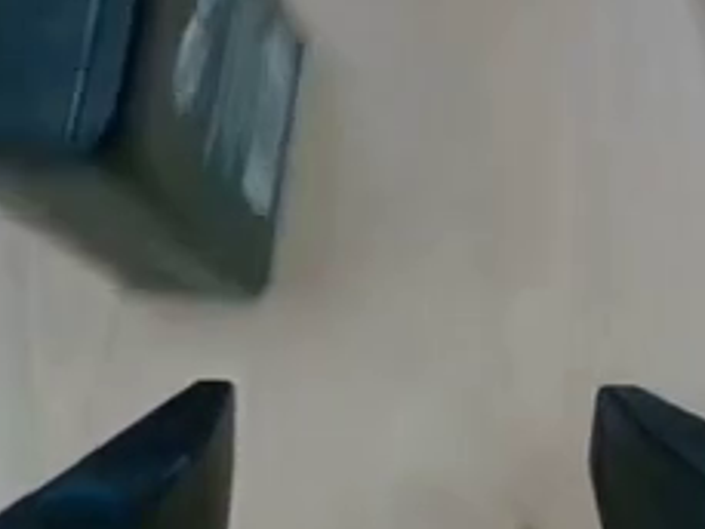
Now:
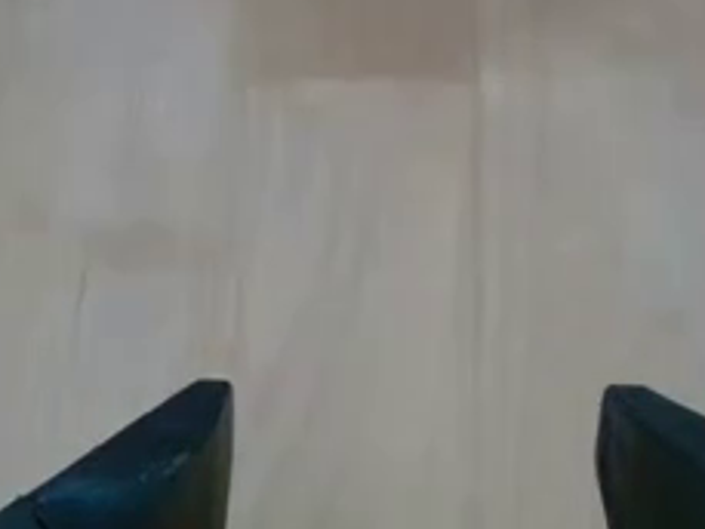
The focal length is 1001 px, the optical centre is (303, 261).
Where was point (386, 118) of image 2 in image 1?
hidden
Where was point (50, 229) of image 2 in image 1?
out of view
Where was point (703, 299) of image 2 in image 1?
[415, 173]
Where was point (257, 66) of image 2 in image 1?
hidden
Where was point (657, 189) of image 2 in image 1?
[373, 80]
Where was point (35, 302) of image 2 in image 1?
out of view
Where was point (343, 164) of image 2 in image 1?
hidden
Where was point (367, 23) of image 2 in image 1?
out of view
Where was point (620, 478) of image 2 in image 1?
on the gripper
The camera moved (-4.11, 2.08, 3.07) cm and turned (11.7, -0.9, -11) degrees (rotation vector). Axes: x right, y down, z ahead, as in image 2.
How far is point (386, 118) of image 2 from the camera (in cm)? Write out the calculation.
In image 1: hidden, so can't triangulate
Estimated depth ≈ 18.2 cm
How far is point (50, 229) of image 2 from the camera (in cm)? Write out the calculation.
In image 1: out of view, so can't triangulate
Estimated depth ≈ 17.7 cm
